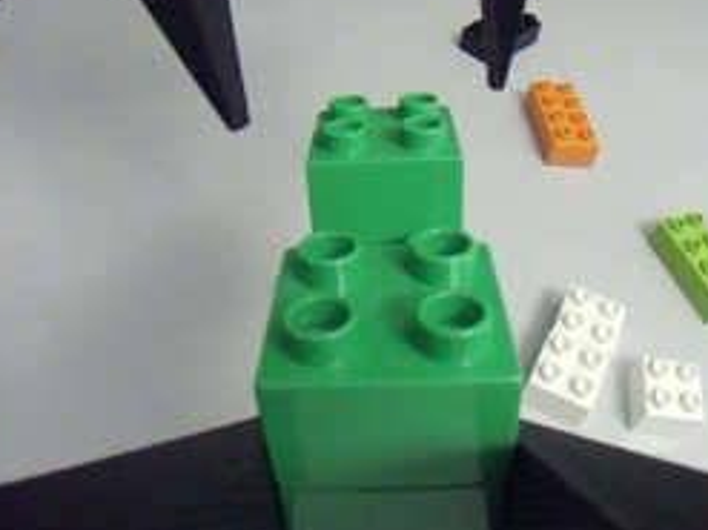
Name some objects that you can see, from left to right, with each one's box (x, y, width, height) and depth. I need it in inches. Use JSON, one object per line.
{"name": "white toy brick", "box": [525, 286, 100, 141], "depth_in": 11.0}
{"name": "orange toy brick", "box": [527, 80, 72, 86], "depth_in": 15.7}
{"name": "white toy brick", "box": [628, 358, 77, 77], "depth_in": 10.9}

